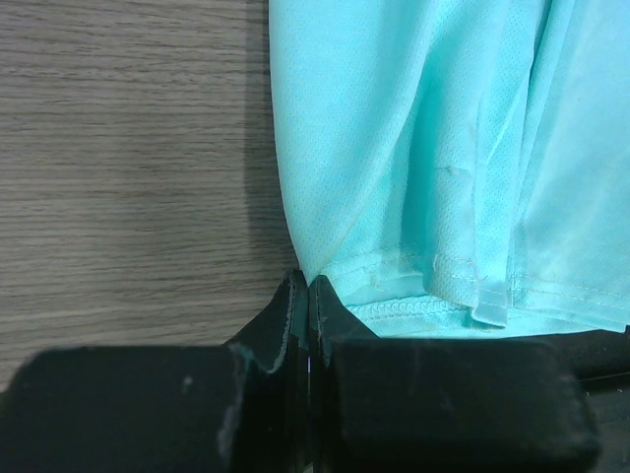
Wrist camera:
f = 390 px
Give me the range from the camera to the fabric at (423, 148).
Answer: 0.152 m.
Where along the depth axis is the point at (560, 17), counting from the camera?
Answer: That's 0.163 m.
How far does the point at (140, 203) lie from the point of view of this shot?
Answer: Close to 0.146 m.
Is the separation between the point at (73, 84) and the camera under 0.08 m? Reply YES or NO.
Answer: NO
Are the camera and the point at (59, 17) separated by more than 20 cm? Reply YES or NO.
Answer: NO
